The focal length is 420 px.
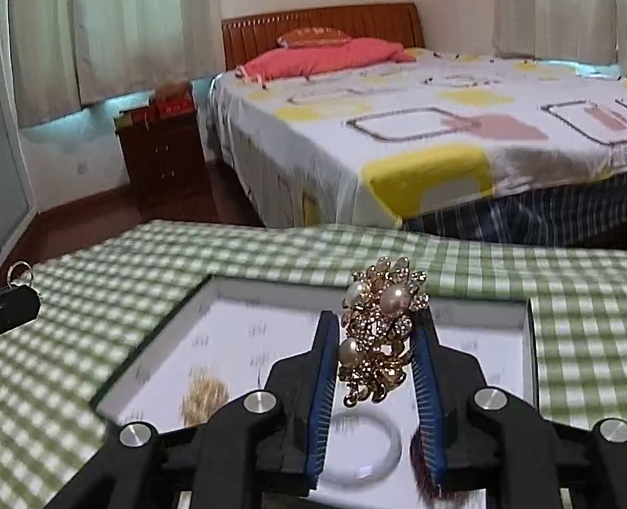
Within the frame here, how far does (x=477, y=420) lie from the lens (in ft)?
0.241

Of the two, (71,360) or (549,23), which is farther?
(549,23)

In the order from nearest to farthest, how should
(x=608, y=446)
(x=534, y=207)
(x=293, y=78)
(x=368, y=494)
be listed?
(x=608, y=446) → (x=368, y=494) → (x=534, y=207) → (x=293, y=78)

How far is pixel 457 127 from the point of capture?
2.358 feet

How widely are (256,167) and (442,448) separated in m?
1.258

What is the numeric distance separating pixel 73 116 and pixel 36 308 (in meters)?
2.536

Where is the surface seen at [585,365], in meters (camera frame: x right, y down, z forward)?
(0.226, 0.101, 0.288)

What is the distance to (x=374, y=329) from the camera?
0.394 ft

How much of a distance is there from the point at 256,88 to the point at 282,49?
1.834 feet

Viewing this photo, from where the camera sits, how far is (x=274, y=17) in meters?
2.281

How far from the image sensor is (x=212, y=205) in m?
2.123

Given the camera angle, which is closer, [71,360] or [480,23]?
[71,360]

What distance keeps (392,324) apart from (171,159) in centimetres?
224.5

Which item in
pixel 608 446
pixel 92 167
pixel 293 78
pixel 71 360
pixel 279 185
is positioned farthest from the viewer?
pixel 92 167

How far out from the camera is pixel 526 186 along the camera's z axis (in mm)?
642

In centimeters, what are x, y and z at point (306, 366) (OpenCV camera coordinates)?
(-0.2, 2.7, 9.7)

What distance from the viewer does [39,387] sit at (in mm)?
363

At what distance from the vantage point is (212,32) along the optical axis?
7.010ft

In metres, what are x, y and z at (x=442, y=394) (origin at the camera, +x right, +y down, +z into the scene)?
(0.027, 0.031, 0.083)

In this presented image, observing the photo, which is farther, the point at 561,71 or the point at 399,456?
the point at 561,71

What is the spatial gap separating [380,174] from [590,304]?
1.108ft

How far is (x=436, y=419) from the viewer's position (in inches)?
3.03

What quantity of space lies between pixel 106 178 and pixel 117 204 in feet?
0.658
